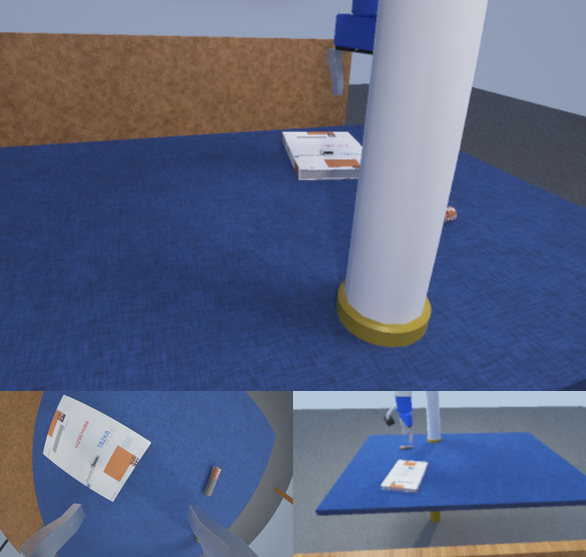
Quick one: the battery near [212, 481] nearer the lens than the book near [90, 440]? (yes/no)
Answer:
no
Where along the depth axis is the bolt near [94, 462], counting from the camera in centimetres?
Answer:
19.2 centimetres
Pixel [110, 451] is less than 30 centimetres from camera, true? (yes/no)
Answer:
yes
